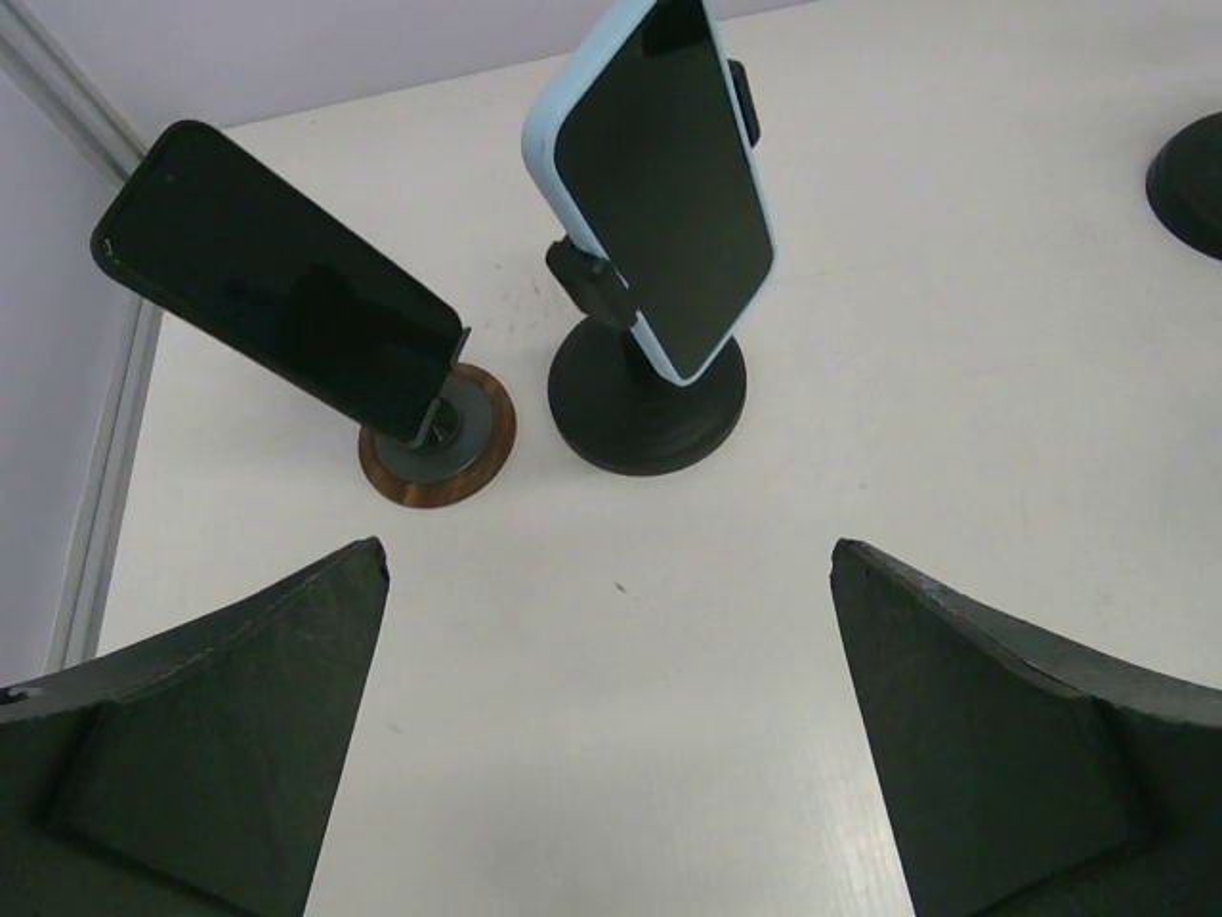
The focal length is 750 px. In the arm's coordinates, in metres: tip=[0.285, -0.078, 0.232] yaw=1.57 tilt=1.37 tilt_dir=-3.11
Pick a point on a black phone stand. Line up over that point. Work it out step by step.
Black phone stand: at (638, 425)
Going straight down, the gripper lands at: (688, 729)
Offset right in the image ≈ -0.018 m
Offset up in the image ≈ 0.154 m
Image right, in the arm's axes = (cos(yaw), sin(yaw)) = (cos(1.57), sin(1.57)) = (0.001, 1.000)
Image up, in the arm's axes = (-sin(yaw), cos(yaw)) = (-1.000, 0.001)
Move = offset right × image right + offset up × image up = -0.018 × (0.001, 1.000) + 0.154 × (-1.000, 0.001) = (-0.154, -0.018) m
Goal = tip + move = (0.285, -0.078) + (-0.154, -0.018) = (0.131, -0.096) m
Distance to move = √((-0.154)² + (-0.018)²) = 0.155 m
Lined up already (within 0.02 m)? 0.155 ≥ 0.02, so no
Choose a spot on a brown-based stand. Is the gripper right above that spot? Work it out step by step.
Brown-based stand: at (430, 476)
Going straight down, the gripper lands at: (688, 729)
Offset right in the image ≈ -0.135 m
Offset up in the image ≈ 0.135 m
Image right, in the arm's axes = (cos(yaw), sin(yaw)) = (cos(1.57), sin(1.57)) = (0.001, 1.000)
Image up, in the arm's axes = (-sin(yaw), cos(yaw)) = (-1.000, 0.001)
Move = offset right × image right + offset up × image up = -0.135 × (0.001, 1.000) + 0.135 × (-1.000, 0.001) = (-0.135, -0.135) m
Goal = tip + move = (0.285, -0.078) + (-0.135, -0.135) = (0.150, -0.213) m
Distance to move = √((-0.135)² + (-0.135)²) = 0.191 m
Lined up (within 0.02 m)? 0.191 ≥ 0.02, so no
